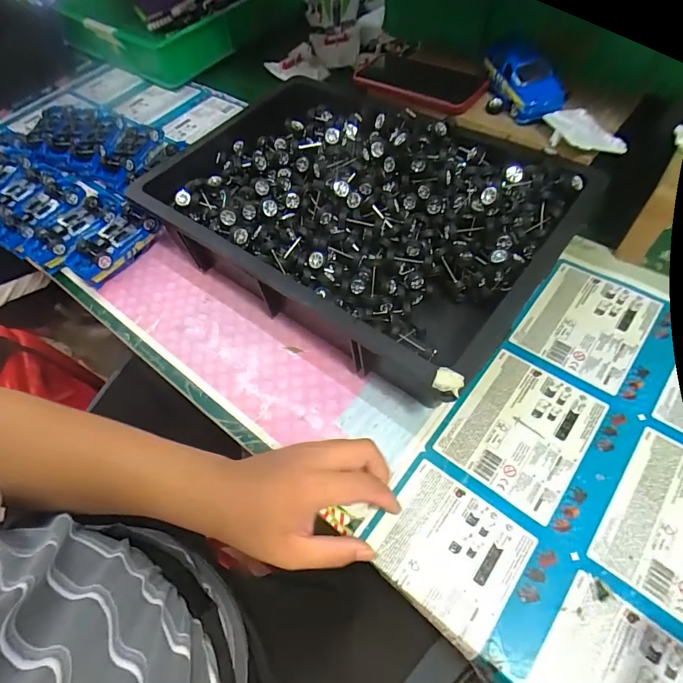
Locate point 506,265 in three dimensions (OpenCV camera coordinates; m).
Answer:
(0.170, -0.079, 0.425)

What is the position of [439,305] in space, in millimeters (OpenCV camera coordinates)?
(111, -40, 468)

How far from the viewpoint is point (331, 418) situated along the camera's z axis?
16.06 inches

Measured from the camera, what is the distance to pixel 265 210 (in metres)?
0.43

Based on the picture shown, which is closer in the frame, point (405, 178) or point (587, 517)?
point (587, 517)

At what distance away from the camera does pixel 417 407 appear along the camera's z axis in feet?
1.34

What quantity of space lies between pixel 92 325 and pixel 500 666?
1.40 metres

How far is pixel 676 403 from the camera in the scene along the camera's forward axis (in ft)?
1.32

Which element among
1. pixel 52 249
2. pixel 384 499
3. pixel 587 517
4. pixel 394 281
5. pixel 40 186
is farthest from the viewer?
pixel 40 186

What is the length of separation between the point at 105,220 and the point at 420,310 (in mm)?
442

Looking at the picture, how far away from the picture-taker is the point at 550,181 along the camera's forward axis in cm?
46.4

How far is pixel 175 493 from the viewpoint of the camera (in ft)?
1.01

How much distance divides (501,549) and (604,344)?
0.25 metres

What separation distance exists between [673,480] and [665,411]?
0.07m

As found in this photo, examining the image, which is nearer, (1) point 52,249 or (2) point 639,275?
(2) point 639,275

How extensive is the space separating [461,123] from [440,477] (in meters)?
0.43

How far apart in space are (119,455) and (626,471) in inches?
16.90

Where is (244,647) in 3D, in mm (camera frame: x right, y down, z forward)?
(-88, 275, 372)

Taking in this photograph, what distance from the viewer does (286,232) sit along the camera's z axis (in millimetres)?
452

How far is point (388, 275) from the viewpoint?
1.500 feet

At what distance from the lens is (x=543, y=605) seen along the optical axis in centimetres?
31.4

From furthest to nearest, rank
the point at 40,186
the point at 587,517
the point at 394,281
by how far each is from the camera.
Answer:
the point at 40,186
the point at 394,281
the point at 587,517
